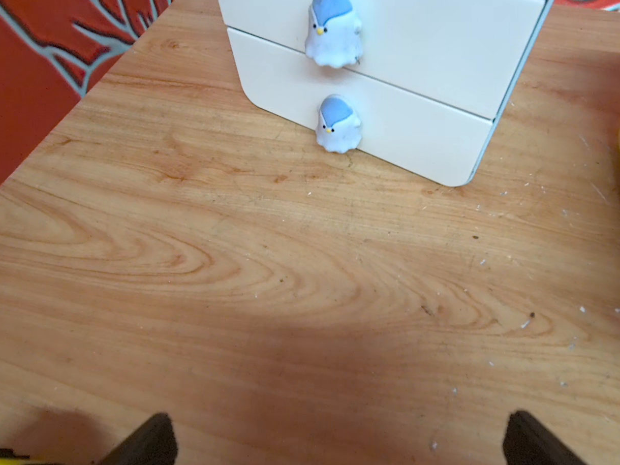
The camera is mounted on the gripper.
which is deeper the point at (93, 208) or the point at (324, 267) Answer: the point at (93, 208)
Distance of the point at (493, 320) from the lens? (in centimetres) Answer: 16.9 centimeters
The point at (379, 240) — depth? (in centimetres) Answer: 19.9 centimeters
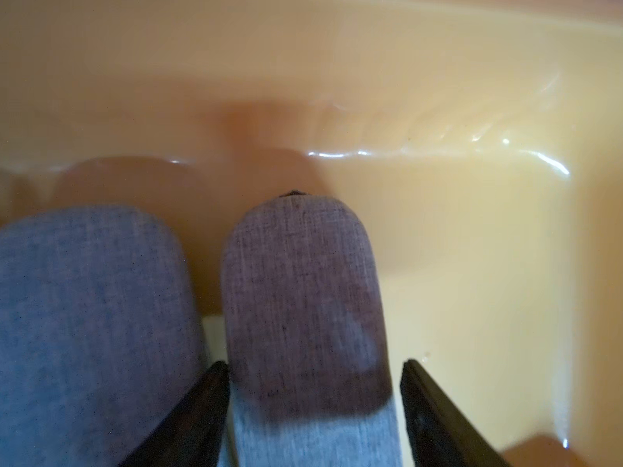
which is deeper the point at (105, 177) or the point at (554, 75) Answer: the point at (105, 177)
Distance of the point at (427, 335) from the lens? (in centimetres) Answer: 13.9 centimeters
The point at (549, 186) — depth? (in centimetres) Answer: 14.1 centimeters
